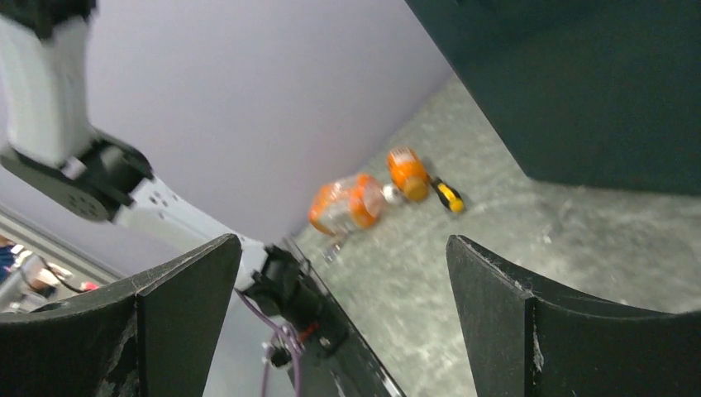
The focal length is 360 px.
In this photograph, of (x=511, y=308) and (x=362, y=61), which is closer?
(x=511, y=308)

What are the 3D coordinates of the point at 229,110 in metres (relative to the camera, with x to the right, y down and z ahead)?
(-0.267, -0.181, 0.749)

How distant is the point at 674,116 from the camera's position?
30.6cm

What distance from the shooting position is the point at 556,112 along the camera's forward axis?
37.9 cm

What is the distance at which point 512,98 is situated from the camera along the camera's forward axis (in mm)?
400

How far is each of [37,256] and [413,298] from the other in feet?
2.324

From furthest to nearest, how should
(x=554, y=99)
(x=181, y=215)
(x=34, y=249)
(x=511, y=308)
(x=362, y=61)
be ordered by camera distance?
(x=362, y=61) → (x=34, y=249) → (x=181, y=215) → (x=554, y=99) → (x=511, y=308)

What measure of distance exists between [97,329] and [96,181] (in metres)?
0.438

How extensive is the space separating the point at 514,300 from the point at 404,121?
0.881 meters

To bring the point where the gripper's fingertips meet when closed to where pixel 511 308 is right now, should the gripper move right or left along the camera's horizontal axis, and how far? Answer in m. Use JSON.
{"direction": "right", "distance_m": 0.044}

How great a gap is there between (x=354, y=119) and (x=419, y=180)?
307 mm

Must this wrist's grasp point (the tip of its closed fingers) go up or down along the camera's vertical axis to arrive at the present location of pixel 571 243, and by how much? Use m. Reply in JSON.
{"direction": "down", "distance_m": 0.036}

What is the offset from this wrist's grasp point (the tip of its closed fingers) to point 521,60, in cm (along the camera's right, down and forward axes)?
(16.7, -15.2, 20.0)

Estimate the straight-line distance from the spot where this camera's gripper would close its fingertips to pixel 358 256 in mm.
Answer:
515

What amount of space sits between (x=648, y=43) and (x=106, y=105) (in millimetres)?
792

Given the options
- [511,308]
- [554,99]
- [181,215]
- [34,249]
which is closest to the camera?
[511,308]

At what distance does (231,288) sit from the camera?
0.141 metres

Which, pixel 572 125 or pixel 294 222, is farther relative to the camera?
pixel 294 222

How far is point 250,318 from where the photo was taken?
2.437 ft

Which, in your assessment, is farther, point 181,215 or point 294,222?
point 294,222

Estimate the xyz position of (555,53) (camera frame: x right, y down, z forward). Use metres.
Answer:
(0.179, -0.129, 0.320)

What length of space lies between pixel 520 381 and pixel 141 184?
49.5cm

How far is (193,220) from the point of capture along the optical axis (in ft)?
1.584

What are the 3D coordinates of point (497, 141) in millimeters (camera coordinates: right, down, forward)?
(246, -98, 629)

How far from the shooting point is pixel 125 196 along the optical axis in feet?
1.429

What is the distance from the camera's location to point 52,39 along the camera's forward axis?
301mm

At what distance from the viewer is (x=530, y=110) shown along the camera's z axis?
0.399 meters
